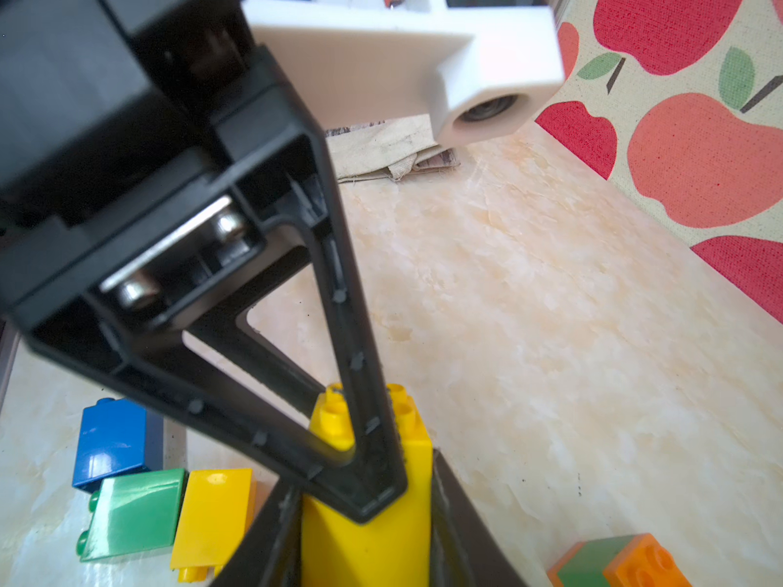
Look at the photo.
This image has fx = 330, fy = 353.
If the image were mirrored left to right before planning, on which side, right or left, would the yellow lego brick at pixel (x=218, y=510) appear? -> Right.
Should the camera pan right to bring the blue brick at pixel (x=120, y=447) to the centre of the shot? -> No.
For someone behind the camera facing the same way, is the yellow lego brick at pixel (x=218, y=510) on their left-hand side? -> Yes.
